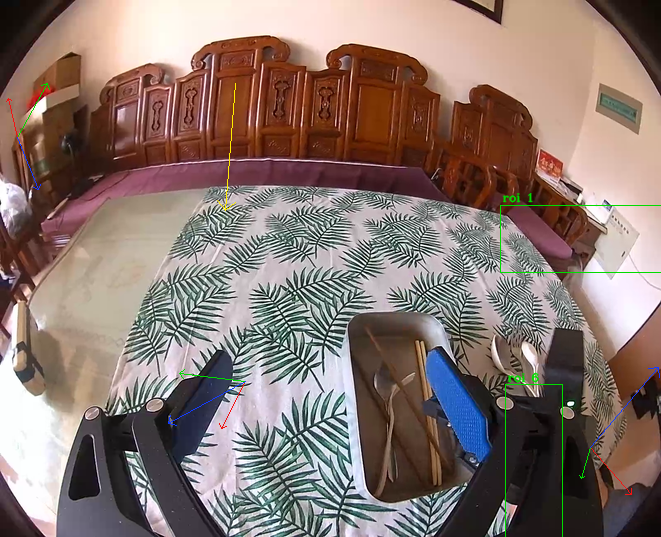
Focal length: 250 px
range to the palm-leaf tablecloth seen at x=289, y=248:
0.446 m
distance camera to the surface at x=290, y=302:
0.357 m
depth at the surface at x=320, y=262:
0.428 m
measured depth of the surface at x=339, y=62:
0.898 m
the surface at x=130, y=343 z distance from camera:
0.267 m
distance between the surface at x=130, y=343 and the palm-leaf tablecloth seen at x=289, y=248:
0.310 m
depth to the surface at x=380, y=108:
1.037 m
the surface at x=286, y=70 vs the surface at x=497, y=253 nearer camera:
the surface at x=497, y=253
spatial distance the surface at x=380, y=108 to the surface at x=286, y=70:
0.504 m
